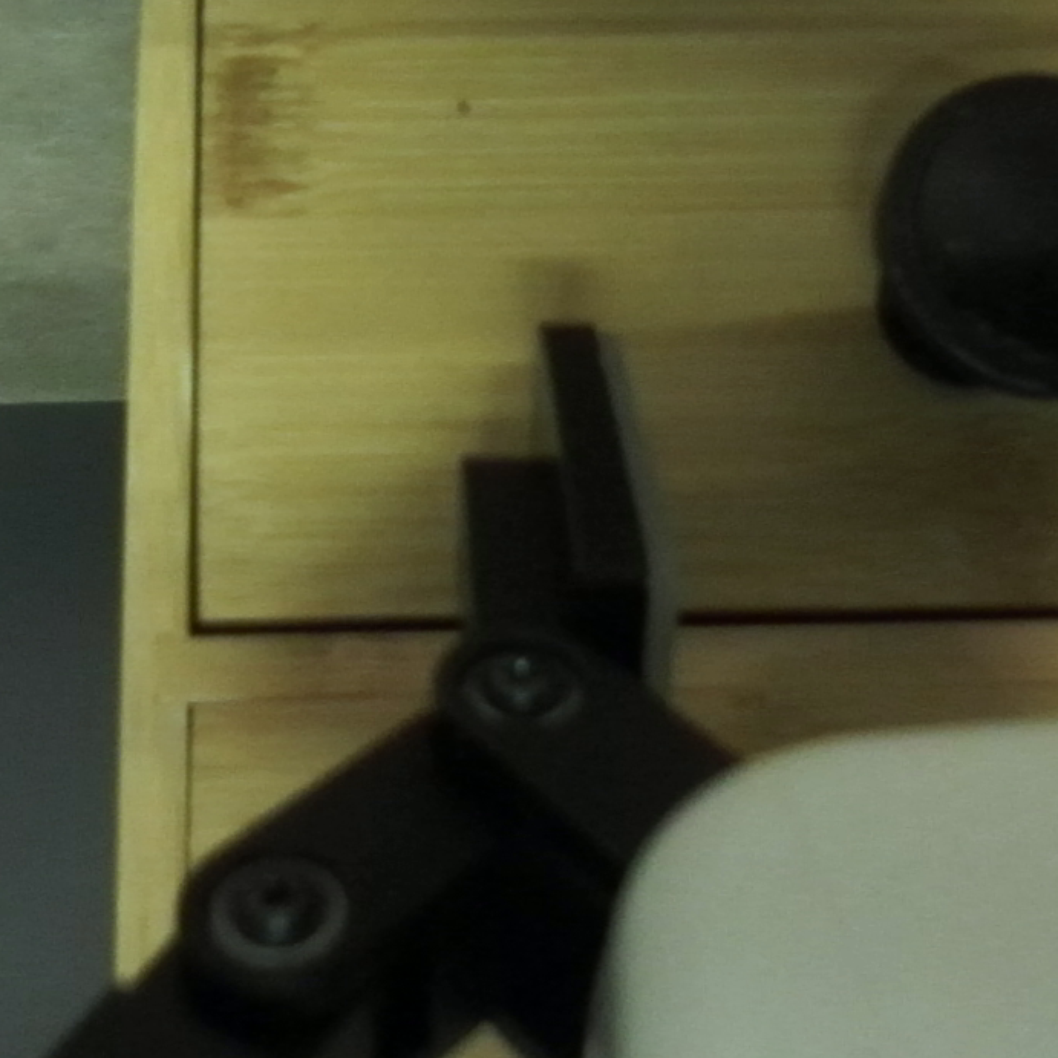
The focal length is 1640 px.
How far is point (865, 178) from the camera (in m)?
0.167
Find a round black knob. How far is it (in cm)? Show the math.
Location: (1046, 233)
Endpoints: (1046, 75), (1046, 398)
Apparent span = 398 − 75 = 323 px
True span ≈ 3.1 cm
Distance = focal length × true span ÷ apparent span = 1640 × 3.1 ÷ 323 = 15.7 cm
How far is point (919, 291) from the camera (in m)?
0.154
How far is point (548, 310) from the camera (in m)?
0.163
